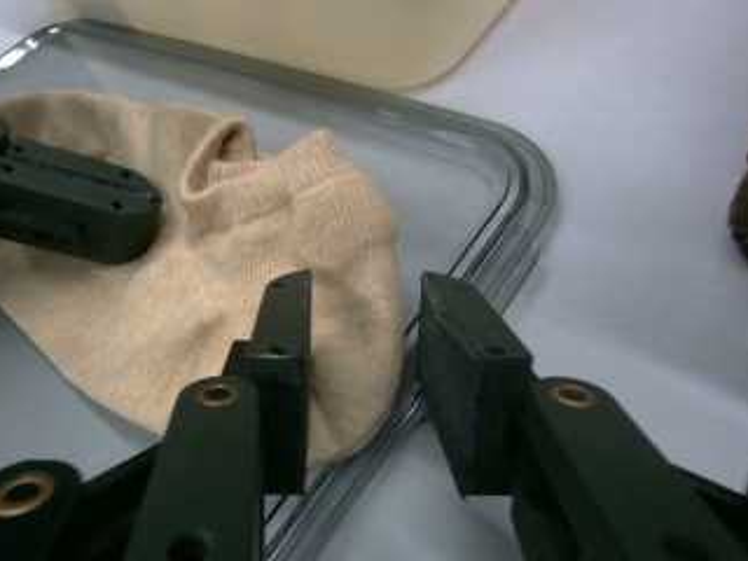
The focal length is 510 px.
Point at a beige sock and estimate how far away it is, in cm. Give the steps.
Pixel: (134, 323)
Edge pixels: (154, 428), (220, 114)
Apparent span = √((220 - 154)² + (428 - 114)²) = 321 px
Real span ≈ 7.8 cm
Distance from the camera = focal length × real span / apparent span = 510 × 7.8 / 321 = 12.4 cm
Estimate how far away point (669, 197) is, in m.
0.129
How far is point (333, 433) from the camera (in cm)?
9.3
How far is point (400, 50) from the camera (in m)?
0.163
